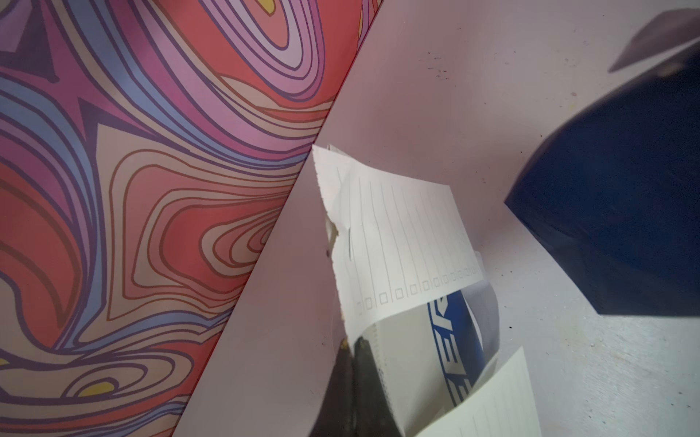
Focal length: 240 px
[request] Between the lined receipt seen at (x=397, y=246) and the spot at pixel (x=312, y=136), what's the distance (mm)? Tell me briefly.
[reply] Somewhere around 413 mm.
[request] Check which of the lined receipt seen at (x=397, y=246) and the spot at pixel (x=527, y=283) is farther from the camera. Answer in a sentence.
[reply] The spot at pixel (x=527, y=283), it's more distant.
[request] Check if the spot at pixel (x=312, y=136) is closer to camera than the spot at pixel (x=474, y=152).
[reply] No.
